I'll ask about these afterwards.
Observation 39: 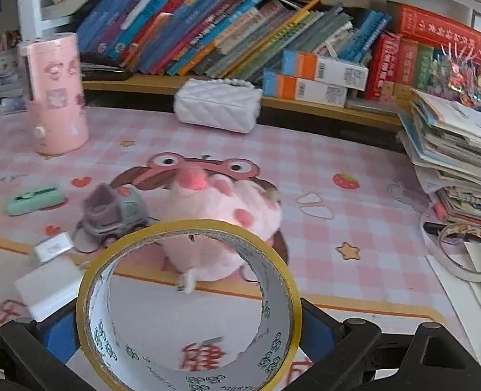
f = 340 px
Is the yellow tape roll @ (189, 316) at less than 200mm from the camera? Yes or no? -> No
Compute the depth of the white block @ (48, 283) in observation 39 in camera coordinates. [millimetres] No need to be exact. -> 221
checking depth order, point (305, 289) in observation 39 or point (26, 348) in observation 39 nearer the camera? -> point (26, 348) in observation 39
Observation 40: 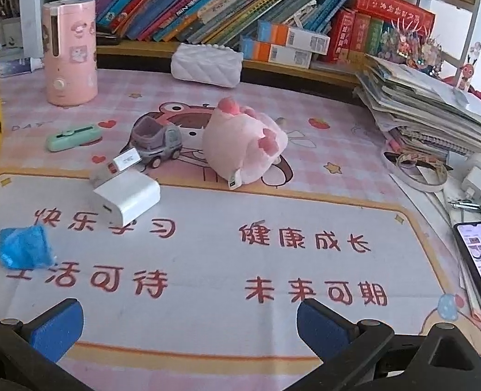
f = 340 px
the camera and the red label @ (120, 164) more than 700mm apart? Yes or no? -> No
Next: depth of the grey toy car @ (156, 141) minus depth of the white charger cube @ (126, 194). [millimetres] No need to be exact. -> 69
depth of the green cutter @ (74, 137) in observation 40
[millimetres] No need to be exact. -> 380
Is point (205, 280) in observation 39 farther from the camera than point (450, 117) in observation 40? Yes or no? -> No
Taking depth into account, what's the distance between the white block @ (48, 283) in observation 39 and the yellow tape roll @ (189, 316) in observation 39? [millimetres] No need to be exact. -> 111
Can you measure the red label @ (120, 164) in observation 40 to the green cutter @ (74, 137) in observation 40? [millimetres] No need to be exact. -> 126
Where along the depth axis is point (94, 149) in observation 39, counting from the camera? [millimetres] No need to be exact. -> 452
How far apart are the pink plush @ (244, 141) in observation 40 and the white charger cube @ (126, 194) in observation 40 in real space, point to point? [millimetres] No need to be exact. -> 126
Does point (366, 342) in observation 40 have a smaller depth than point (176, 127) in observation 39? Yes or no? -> Yes
